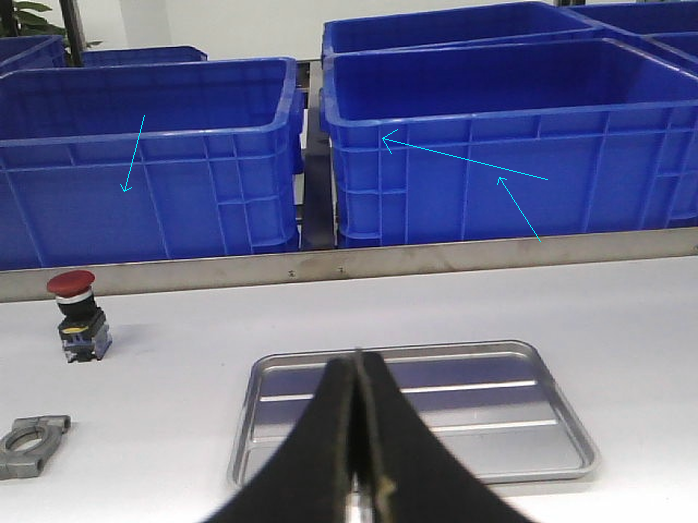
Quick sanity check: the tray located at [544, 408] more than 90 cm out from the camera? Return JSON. {"result": false}
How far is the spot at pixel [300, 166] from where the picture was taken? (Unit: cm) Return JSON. {"result_cm": 79.9}
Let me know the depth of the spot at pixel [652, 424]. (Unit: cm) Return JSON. {"result_cm": 38.2}
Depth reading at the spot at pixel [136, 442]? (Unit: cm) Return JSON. {"result_cm": 39.0}
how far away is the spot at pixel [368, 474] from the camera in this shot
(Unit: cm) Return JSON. {"result_cm": 8.7}
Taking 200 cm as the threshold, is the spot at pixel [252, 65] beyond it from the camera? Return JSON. {"result": false}
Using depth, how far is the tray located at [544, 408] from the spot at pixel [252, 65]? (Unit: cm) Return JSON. {"result_cm": 62.5}
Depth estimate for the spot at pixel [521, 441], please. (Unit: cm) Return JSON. {"result_cm": 37.1}
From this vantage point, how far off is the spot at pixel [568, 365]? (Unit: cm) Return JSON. {"result_cm": 44.8}
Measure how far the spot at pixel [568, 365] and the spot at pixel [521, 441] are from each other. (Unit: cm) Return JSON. {"result_cm": 10.6}
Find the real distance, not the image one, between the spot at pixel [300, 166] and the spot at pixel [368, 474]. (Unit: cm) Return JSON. {"result_cm": 73.3}
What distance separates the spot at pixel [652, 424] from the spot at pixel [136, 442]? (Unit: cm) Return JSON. {"result_cm": 36.7}
